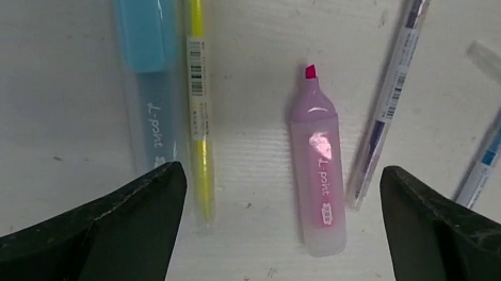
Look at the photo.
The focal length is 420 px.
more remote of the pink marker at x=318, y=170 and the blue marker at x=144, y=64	pink marker
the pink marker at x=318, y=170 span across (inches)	1
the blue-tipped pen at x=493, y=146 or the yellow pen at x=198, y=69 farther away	blue-tipped pen
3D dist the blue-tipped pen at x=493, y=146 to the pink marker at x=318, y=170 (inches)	4
